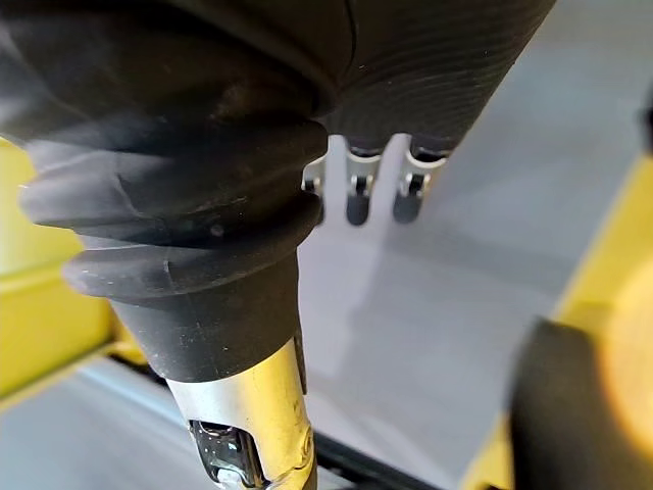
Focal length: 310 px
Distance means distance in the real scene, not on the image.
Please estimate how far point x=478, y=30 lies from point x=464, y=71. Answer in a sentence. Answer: The segment joining point x=478, y=30 and point x=464, y=71 has a length of 1.1 cm.
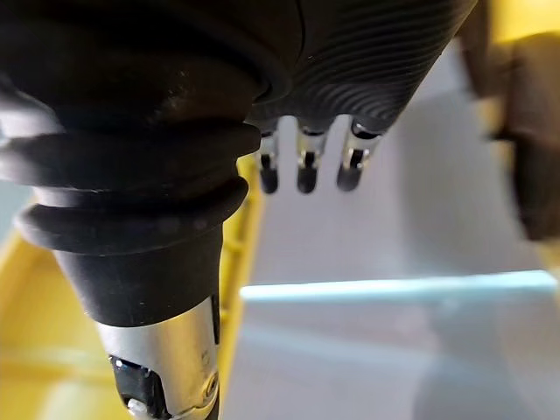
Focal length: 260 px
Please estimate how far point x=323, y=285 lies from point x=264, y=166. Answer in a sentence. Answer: The segment joining point x=323, y=285 and point x=264, y=166 has a length of 84.8 cm.
